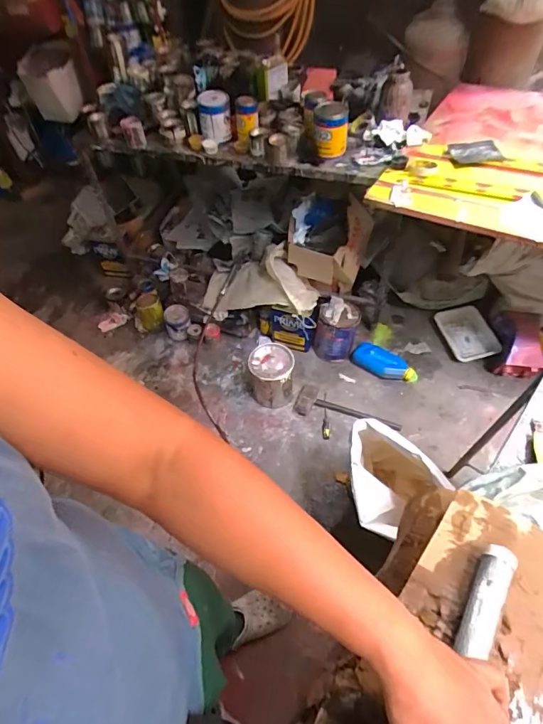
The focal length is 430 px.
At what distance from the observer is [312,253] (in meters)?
1.641

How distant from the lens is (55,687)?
0.859 feet

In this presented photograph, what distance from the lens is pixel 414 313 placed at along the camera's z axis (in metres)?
1.915

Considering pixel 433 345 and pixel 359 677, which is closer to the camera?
pixel 359 677

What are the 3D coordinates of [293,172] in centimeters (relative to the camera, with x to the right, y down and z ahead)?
(7.3, -62.0, 140.0)

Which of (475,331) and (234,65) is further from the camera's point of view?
(475,331)

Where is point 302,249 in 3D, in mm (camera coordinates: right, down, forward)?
(121, -439, 1678)

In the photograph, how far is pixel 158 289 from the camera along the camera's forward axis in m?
2.064

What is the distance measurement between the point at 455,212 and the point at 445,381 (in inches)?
32.89

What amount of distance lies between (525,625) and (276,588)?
0.948 ft

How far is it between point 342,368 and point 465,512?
1296mm

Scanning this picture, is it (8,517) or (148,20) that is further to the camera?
(148,20)

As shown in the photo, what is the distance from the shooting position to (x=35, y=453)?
28.6cm

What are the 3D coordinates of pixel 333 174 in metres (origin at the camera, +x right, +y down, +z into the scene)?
(0.198, -0.595, 1.359)

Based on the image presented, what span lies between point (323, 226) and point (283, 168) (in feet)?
1.052

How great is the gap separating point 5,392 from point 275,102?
60.46 inches

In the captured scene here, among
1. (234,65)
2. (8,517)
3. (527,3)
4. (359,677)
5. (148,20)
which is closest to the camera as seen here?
(8,517)

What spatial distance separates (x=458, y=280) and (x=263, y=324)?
834mm

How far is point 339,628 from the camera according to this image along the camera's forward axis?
33.4 cm

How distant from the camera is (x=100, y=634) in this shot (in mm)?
299

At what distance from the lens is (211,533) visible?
34.7 centimetres

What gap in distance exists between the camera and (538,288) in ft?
5.681

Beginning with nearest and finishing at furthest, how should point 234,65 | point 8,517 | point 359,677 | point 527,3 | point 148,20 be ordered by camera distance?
point 8,517
point 359,677
point 527,3
point 234,65
point 148,20
